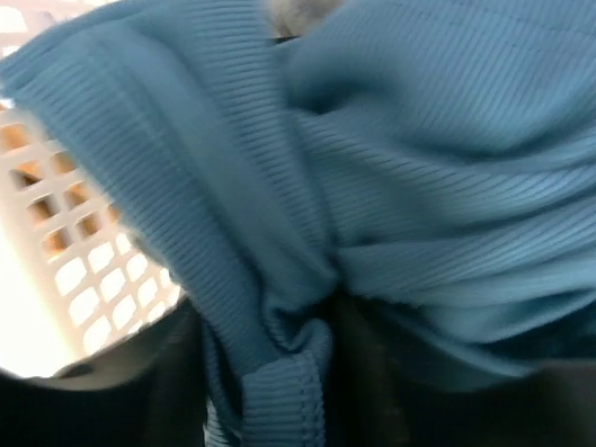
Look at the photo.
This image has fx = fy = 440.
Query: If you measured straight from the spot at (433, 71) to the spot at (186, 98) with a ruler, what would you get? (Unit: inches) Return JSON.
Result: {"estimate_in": 2.0}
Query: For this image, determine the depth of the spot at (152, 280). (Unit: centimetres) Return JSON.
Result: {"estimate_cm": 15.8}
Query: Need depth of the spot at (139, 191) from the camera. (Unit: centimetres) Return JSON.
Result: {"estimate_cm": 9.1}
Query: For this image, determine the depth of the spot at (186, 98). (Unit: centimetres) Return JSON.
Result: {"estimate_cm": 9.3}
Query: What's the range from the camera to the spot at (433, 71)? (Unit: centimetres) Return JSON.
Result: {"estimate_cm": 9.1}
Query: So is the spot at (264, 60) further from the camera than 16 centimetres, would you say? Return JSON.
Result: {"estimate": false}
